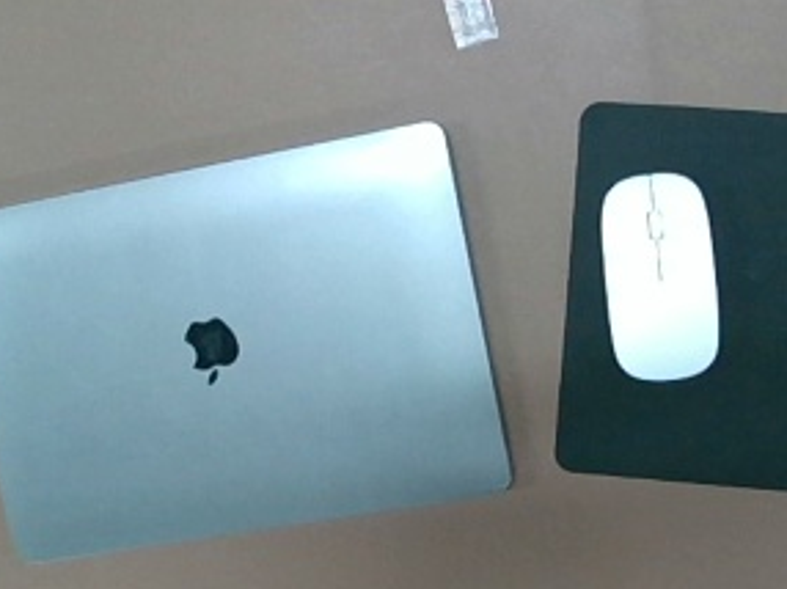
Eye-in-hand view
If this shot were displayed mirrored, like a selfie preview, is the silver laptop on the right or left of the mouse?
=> right
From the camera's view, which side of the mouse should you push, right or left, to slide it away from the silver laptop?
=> left
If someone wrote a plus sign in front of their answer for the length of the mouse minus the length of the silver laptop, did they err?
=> yes
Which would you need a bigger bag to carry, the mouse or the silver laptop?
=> the silver laptop
